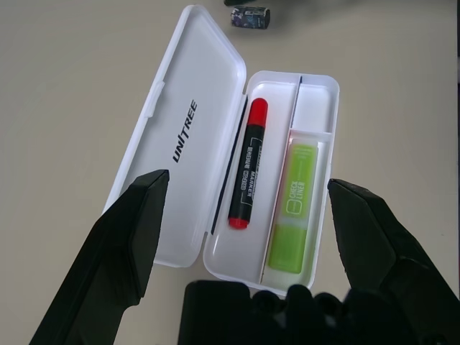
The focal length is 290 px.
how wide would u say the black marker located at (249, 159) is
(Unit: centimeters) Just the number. 1.7
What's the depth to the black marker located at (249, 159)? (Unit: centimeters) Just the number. 24.8
